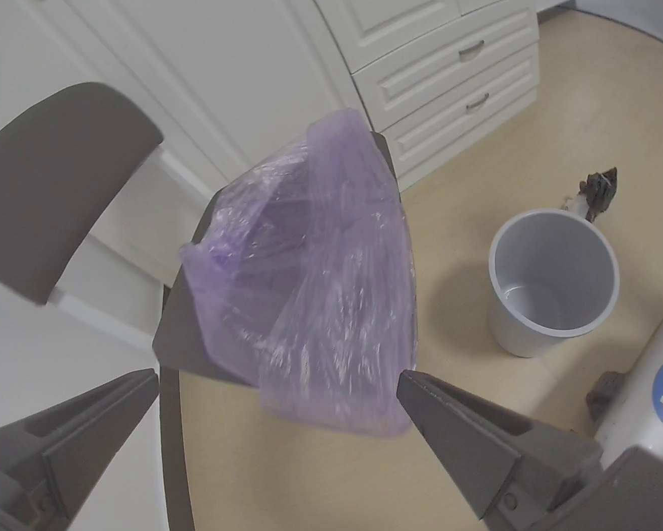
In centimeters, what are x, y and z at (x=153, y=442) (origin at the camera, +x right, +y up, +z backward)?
(-50.4, -55.5, -58.4)

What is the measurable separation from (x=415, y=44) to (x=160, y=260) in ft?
3.07

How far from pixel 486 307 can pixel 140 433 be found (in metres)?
1.00

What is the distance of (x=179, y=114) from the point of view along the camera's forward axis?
0.44 meters

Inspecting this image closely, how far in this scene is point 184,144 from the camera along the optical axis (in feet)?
1.61

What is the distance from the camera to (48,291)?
0.21 meters

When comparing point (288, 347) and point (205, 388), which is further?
point (205, 388)

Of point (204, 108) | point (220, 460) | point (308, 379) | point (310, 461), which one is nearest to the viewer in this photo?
point (308, 379)

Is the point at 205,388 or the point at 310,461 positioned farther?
the point at 205,388

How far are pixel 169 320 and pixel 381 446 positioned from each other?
516 millimetres

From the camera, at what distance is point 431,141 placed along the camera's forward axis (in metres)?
0.78

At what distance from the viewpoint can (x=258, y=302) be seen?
0.730 feet

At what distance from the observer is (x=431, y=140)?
0.78 m

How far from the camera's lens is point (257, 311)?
8.47 inches

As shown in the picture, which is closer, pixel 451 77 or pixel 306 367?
pixel 306 367

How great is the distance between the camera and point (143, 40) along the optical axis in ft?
1.01

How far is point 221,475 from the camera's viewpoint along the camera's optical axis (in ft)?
1.92

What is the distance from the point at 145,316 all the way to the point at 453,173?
48.93 inches

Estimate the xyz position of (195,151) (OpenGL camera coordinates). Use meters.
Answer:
(-0.309, 0.266, -0.515)

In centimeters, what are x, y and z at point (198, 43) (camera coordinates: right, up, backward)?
(-24.2, 44.3, -36.3)

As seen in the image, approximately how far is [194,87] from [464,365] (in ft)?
2.76

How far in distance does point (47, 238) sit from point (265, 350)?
0.32 meters

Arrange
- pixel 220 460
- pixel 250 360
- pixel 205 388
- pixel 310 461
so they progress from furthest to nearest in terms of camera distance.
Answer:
pixel 205 388 > pixel 220 460 > pixel 310 461 > pixel 250 360
